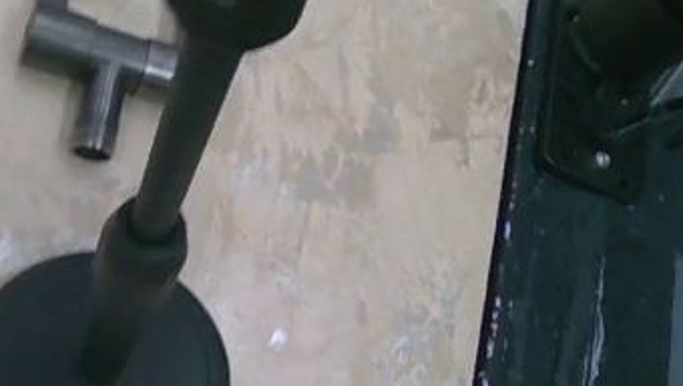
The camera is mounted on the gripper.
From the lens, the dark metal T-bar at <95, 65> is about 0.387 metres away.
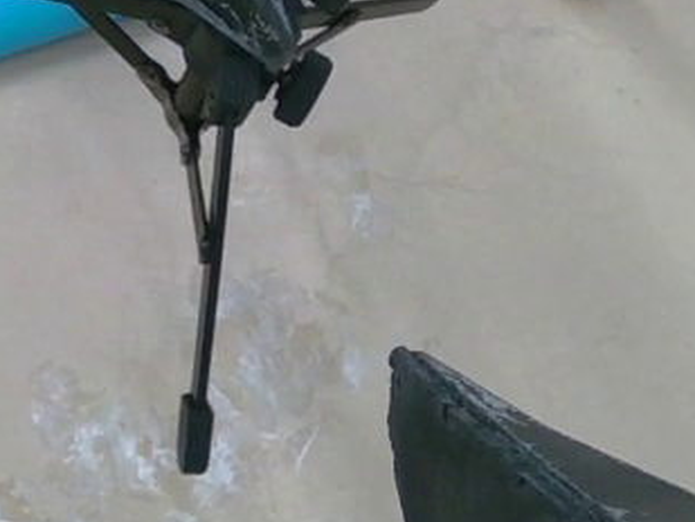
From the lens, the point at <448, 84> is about 0.487 metres away.
